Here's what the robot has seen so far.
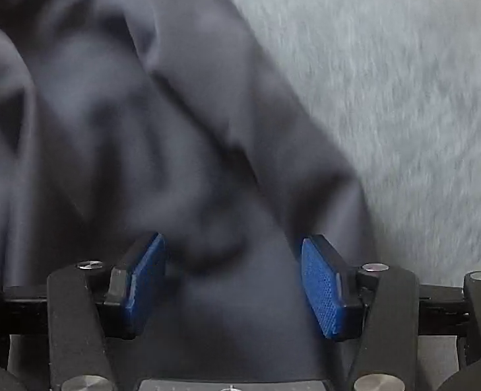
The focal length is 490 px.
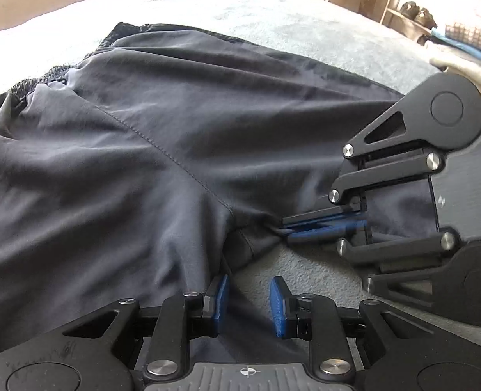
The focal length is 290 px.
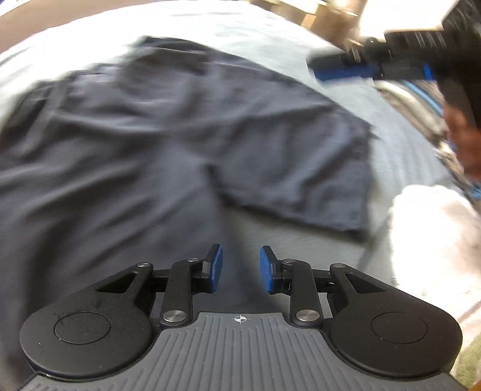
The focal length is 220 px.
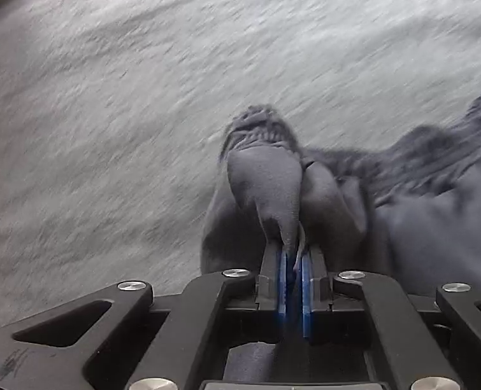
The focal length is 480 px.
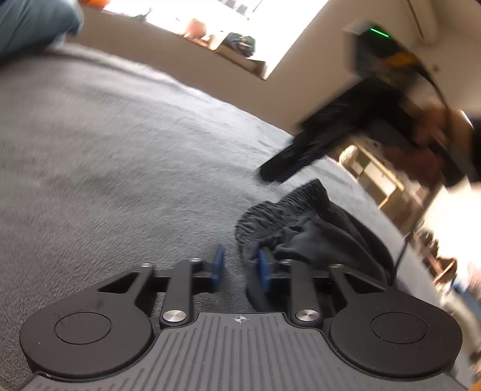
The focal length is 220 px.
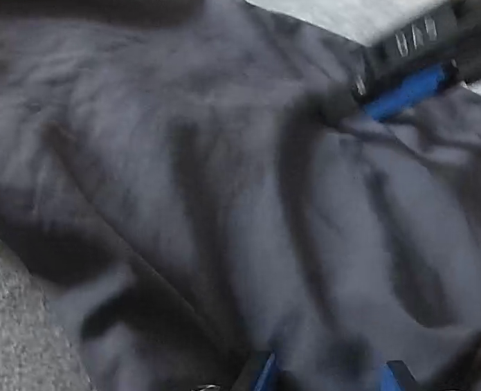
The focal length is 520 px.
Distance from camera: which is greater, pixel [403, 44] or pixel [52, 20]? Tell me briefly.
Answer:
Pixel [52, 20] is the more distant one.
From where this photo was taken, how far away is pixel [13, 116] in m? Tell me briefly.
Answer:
Somewhere near 0.178 metres.
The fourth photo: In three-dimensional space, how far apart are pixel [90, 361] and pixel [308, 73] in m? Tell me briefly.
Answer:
Around 0.256 metres, point to point.
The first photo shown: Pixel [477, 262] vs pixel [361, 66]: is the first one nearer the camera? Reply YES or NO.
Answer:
YES
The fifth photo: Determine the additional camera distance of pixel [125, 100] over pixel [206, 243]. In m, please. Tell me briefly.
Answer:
It's 0.100 metres farther away.
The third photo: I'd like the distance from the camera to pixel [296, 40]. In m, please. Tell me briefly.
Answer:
0.606 metres.
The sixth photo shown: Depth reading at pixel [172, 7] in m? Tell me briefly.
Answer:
Maybe 0.300 metres.
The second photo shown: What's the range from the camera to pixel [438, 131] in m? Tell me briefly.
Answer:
0.120 metres.
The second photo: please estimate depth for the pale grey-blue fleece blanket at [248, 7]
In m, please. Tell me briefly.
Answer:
Its depth is about 0.552 metres.
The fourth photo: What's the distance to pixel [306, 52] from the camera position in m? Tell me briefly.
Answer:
Depth: 0.308 metres.
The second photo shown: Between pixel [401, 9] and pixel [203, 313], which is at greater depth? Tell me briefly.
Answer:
Farther: pixel [401, 9]
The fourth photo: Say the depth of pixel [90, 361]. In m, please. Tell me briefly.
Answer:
Roughly 0.073 metres.
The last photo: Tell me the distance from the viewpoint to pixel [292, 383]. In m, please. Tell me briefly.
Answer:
That's 0.140 metres.
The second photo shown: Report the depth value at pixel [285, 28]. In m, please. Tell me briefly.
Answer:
0.470 metres.
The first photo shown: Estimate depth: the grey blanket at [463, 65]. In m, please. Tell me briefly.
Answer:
0.312 metres, roughly.
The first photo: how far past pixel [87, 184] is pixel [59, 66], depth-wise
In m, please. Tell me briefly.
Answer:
Close to 0.028 metres.
